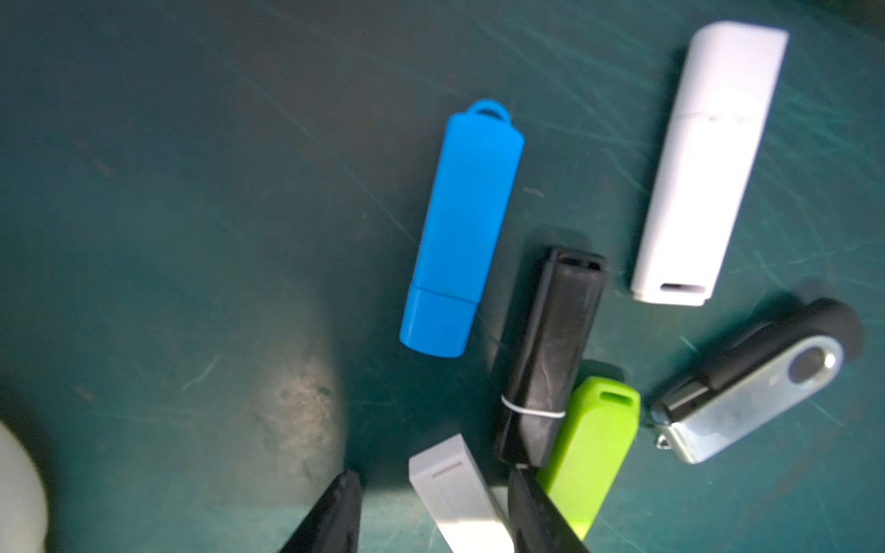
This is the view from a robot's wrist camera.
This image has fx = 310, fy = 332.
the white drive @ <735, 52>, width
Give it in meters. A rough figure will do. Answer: 0.02
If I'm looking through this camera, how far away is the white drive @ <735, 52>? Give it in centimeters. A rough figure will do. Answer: 7
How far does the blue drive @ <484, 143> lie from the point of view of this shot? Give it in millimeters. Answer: 67
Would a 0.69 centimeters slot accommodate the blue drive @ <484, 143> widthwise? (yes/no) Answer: no
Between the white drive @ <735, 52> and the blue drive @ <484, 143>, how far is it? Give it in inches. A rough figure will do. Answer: 2
